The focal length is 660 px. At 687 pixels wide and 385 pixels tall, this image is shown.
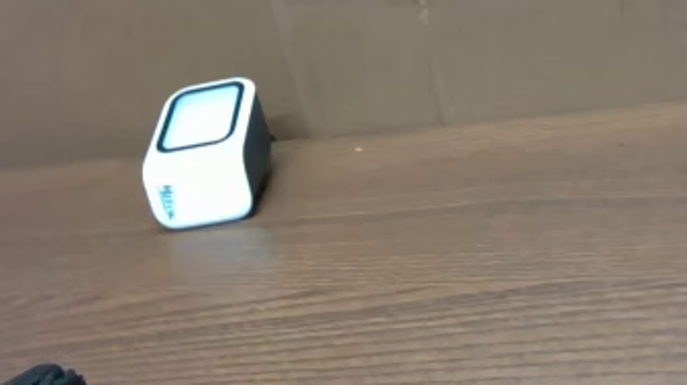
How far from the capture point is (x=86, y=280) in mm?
564

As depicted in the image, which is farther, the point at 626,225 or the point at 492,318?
the point at 626,225

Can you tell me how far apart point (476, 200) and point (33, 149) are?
2.020 ft

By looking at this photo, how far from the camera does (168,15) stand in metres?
0.70

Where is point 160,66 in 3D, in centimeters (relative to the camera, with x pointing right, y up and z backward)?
(-19.7, 13.9, -74.3)

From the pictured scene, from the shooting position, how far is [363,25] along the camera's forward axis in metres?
0.64

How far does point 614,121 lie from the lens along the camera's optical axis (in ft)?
1.86

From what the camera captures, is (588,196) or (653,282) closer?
(653,282)

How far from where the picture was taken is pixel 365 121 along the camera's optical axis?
69.0cm

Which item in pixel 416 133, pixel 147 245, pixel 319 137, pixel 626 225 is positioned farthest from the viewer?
pixel 319 137

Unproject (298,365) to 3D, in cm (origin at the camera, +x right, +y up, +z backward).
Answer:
(-2.5, -10.1, -40.0)

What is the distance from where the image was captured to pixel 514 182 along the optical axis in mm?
520

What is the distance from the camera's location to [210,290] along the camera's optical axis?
0.50 metres

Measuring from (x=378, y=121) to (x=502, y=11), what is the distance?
0.571 ft

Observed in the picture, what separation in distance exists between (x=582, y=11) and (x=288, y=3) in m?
0.28

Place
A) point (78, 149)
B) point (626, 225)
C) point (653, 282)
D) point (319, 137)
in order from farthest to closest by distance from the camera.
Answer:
point (78, 149) → point (319, 137) → point (626, 225) → point (653, 282)

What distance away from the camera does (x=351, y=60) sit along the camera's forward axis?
65.9 centimetres

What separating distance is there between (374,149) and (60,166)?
41.7cm

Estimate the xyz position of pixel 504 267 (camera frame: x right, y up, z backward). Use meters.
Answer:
(0.106, -0.049, -0.426)

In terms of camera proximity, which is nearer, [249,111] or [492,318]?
[492,318]

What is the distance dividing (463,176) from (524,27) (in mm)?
154

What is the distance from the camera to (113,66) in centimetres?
76.5

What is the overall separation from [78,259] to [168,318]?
0.16m
